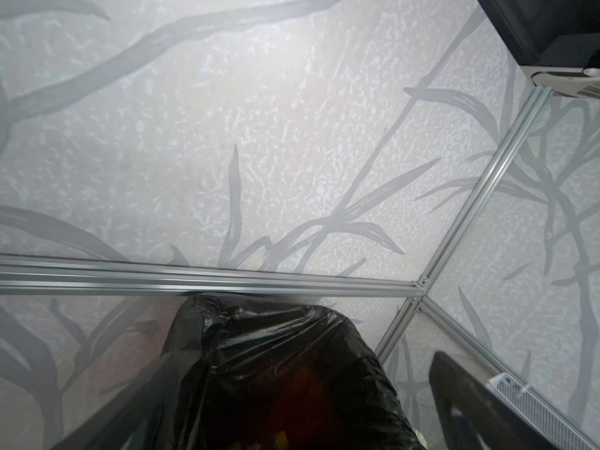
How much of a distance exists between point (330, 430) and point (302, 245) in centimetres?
29.3

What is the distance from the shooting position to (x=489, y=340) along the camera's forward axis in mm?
622

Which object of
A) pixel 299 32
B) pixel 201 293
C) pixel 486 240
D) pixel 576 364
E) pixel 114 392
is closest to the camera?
pixel 299 32

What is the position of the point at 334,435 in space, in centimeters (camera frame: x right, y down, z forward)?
(5.4, 30.8, 39.4)

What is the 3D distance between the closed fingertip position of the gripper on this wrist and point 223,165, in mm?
326

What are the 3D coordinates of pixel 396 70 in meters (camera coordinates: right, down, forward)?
(0.161, -0.240, 0.417)

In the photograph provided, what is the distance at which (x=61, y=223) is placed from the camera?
1.043 feet

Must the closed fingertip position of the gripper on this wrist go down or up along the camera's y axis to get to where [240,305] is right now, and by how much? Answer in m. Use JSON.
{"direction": "down", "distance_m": 0.065}

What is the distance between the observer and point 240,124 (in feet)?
1.16

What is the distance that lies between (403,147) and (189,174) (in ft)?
1.31

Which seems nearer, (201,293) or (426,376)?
(201,293)

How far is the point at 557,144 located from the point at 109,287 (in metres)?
0.91

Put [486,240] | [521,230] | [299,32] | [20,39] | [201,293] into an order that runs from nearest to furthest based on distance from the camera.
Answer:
1. [20,39]
2. [299,32]
3. [201,293]
4. [521,230]
5. [486,240]

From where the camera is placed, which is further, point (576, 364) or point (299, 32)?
point (576, 364)

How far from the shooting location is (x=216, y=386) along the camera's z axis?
0.44 meters

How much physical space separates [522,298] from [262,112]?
2.264ft

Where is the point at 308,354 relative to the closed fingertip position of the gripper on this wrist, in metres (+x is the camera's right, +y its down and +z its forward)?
(0.015, 0.172, 0.371)

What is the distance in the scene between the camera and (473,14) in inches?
16.85

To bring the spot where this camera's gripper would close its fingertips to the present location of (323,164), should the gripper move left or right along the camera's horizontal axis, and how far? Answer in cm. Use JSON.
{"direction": "right", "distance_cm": 4.0}

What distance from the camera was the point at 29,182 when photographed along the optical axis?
0.29 m

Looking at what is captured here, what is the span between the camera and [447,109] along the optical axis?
1.658ft

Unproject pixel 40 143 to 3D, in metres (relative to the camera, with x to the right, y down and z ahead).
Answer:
(-0.279, -0.083, 0.276)

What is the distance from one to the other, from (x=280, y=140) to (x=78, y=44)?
0.24m

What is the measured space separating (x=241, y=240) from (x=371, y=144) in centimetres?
28.8

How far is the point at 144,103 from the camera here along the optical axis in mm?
299

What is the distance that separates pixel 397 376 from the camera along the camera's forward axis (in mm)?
810

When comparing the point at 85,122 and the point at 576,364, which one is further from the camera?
the point at 576,364
